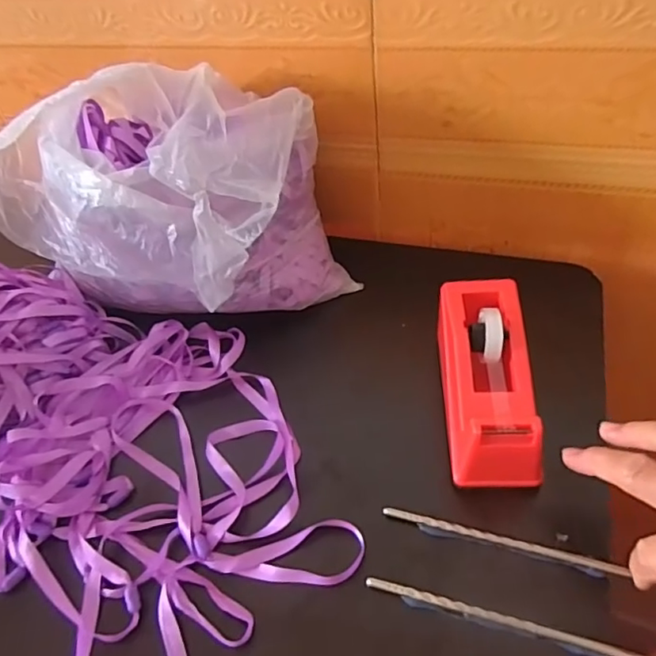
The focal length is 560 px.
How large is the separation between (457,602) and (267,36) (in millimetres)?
477

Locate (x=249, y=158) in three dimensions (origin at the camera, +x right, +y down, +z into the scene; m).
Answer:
(-0.062, -0.133, 0.436)

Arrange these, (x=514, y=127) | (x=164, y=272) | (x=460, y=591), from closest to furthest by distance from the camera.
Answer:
1. (x=460, y=591)
2. (x=164, y=272)
3. (x=514, y=127)

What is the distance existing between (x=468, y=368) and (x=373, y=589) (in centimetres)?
16.1

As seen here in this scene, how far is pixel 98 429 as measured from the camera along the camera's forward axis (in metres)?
0.450

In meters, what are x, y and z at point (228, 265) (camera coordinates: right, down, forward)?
(-0.075, -0.047, 0.420)

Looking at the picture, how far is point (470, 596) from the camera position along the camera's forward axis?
1.141ft

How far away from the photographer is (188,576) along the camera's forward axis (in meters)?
0.372

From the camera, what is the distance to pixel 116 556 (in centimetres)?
39.5

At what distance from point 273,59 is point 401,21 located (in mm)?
123

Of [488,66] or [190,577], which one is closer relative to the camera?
[190,577]

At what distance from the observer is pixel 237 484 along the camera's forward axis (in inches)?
16.08

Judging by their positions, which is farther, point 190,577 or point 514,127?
point 514,127

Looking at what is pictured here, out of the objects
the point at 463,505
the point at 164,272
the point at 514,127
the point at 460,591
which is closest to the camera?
the point at 460,591

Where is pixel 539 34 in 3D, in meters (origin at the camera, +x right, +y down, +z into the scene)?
(0.168, -0.232, 0.440)

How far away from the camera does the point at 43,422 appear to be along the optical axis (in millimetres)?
450

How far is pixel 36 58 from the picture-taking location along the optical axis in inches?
22.97

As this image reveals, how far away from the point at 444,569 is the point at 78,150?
16.72 inches

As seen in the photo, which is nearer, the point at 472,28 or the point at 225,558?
the point at 225,558

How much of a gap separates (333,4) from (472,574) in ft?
1.485

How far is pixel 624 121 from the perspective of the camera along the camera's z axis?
0.465 meters

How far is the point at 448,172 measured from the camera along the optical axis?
54.9 cm
